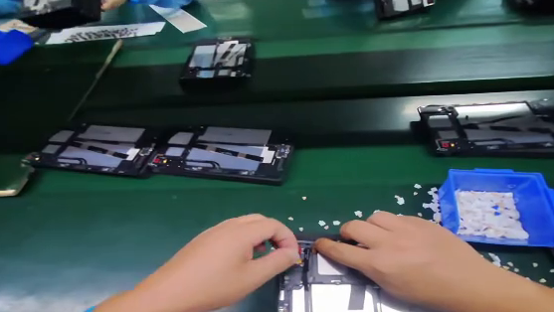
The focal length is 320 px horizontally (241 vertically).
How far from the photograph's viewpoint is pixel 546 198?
1.353 feet

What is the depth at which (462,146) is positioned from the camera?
55.5cm

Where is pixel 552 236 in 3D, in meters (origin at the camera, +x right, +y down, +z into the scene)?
(0.350, 0.134, 0.378)

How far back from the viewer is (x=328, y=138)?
600 millimetres

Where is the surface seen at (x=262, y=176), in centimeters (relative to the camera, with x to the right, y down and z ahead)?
(-2.5, 4.8, 53.7)

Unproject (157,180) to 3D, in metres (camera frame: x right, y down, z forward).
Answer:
(-0.210, 0.059, 0.559)

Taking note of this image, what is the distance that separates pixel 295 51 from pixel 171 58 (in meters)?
0.320

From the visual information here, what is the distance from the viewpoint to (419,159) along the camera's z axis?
55.6cm

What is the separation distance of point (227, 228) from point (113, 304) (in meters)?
0.112

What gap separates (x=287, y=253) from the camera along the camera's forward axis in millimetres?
257

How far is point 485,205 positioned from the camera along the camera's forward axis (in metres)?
0.470

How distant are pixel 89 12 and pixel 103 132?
0.465 meters

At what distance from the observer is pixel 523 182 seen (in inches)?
17.97

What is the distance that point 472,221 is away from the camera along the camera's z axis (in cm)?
44.8

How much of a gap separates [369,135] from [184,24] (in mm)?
775

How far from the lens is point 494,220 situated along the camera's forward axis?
446mm

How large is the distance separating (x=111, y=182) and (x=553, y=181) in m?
0.758

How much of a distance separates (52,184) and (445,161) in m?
0.702
